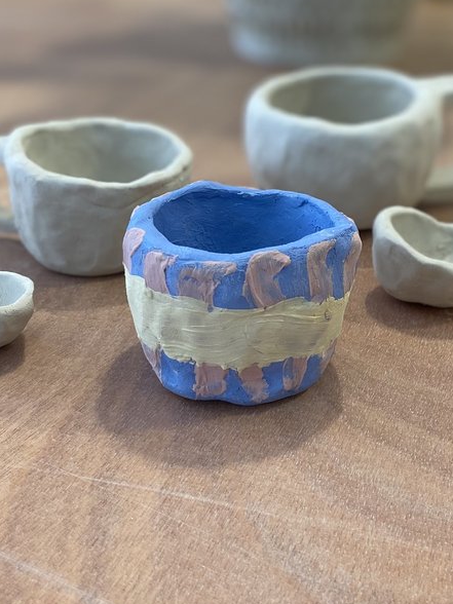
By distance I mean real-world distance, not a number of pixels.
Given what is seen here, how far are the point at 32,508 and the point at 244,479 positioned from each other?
7 centimetres

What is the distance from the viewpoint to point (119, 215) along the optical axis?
49cm

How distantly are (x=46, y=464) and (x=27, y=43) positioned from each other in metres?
0.58

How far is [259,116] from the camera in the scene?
21.5 inches

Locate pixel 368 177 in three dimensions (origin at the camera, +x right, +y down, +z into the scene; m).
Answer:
(0.07, -0.06, 0.54)

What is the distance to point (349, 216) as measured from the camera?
553 millimetres

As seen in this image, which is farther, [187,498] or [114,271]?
[114,271]

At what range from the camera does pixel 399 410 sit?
0.44 meters

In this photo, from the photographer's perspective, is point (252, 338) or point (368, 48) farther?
point (368, 48)

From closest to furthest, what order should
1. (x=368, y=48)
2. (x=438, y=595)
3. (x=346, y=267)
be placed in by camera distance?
(x=438, y=595)
(x=346, y=267)
(x=368, y=48)

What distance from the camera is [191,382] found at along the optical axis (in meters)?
0.43

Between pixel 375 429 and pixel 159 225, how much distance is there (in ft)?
0.37

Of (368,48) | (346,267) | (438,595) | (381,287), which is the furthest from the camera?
(368,48)

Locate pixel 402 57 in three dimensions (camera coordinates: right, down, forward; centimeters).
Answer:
(14, -20, 91)

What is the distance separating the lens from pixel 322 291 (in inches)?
16.1

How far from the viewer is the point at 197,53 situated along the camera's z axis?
2.97ft

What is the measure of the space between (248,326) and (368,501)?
7cm

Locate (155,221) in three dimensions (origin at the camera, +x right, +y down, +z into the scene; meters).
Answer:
(-0.03, -0.03, 0.44)

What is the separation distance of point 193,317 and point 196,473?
0.17ft

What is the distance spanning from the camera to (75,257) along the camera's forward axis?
514mm

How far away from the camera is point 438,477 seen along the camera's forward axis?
0.40 m

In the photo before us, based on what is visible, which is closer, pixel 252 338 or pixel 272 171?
pixel 252 338

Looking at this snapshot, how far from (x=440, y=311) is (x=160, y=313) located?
16 centimetres
